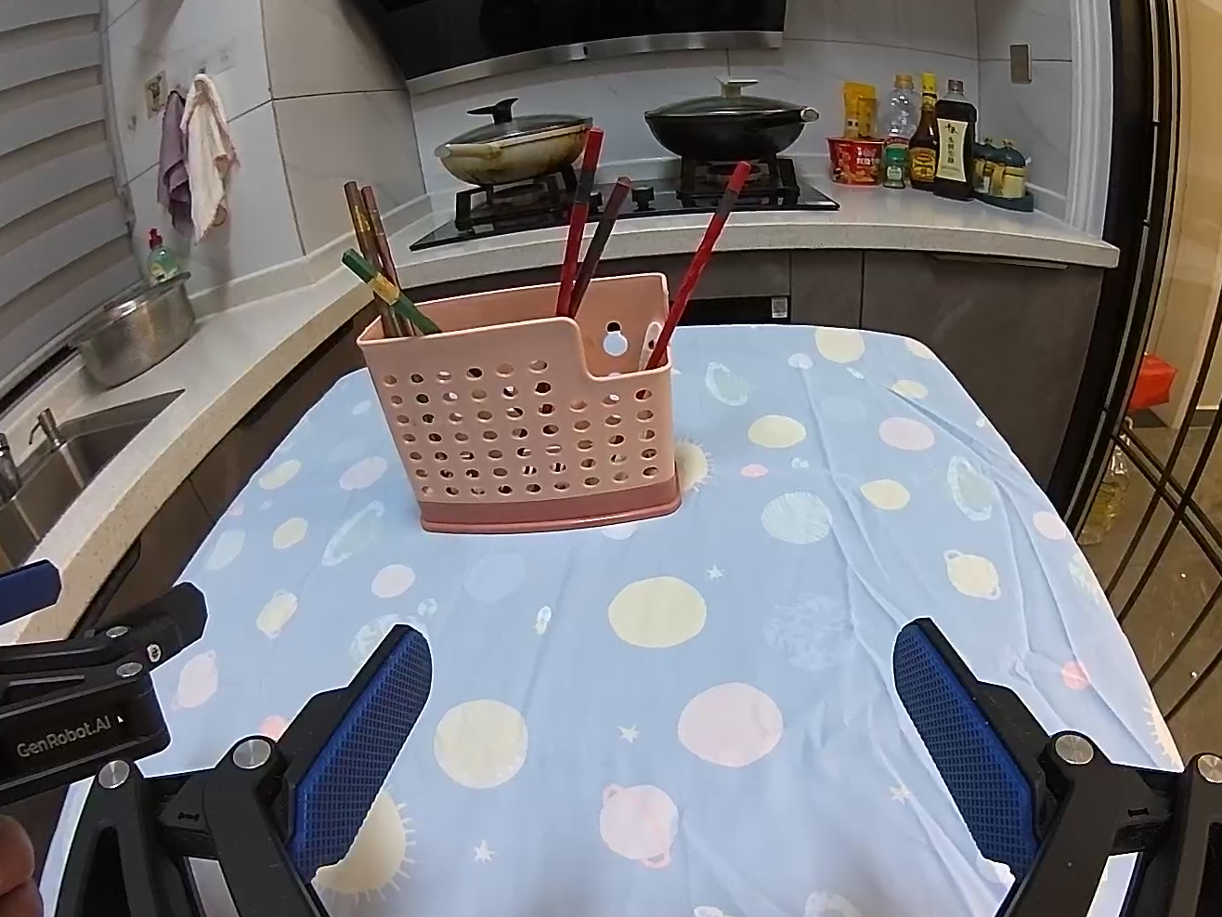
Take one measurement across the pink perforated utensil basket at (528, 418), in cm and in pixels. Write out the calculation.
Real size ~ 15.9 cm
Edges: (509, 289), (539, 529)
Size in pixels = sqrt((539 - 509)**2 + (529 - 289)**2) = 242 px
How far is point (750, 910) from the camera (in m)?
0.179
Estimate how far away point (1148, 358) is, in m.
1.085
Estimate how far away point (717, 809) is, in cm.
21.9
